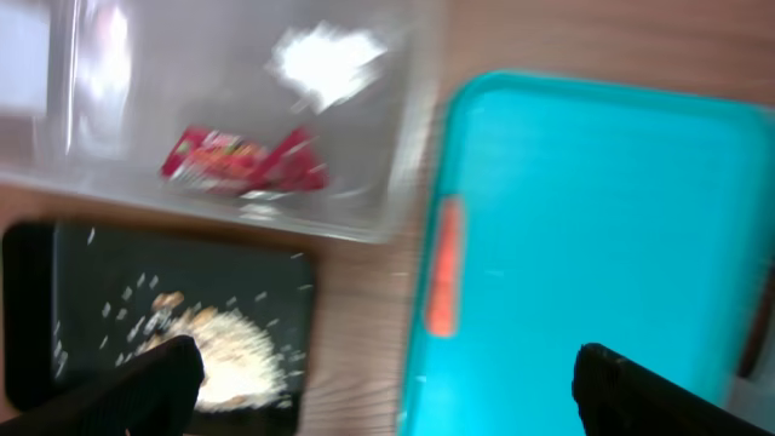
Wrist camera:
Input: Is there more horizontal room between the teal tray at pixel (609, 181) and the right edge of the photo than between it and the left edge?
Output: no
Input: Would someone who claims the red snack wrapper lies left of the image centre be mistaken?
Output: no
